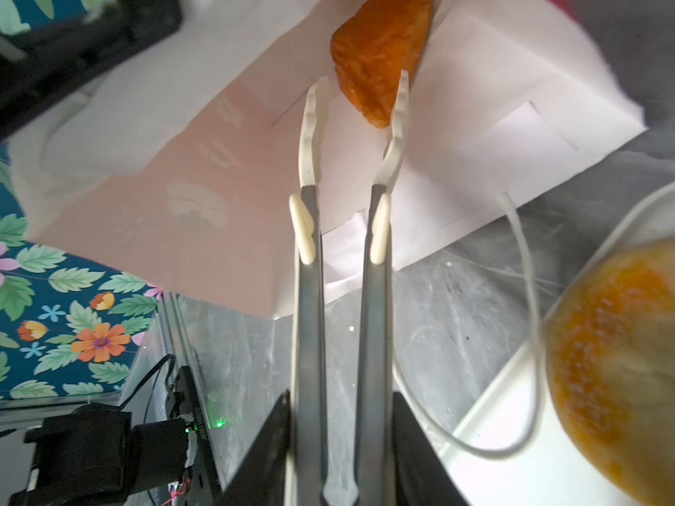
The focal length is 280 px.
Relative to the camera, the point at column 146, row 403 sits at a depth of 51.7 centimetres.
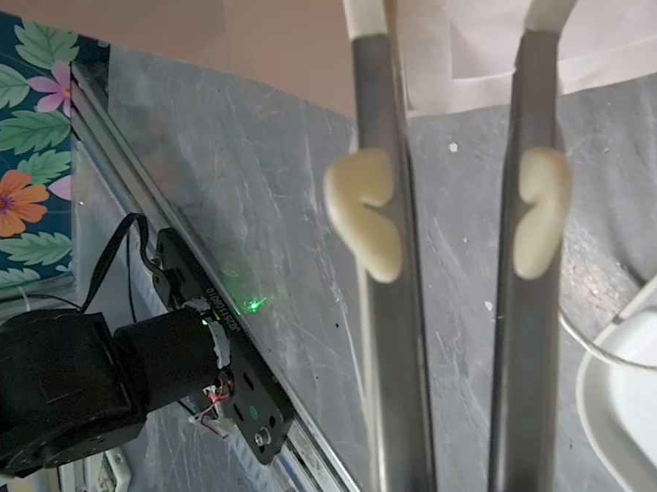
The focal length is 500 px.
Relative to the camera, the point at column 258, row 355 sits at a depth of 40.8 centimetres.
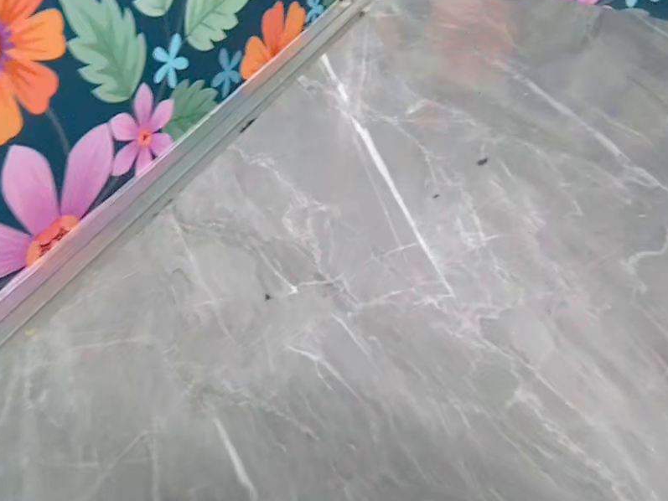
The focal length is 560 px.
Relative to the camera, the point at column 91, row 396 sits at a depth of 21.0 centimetres.
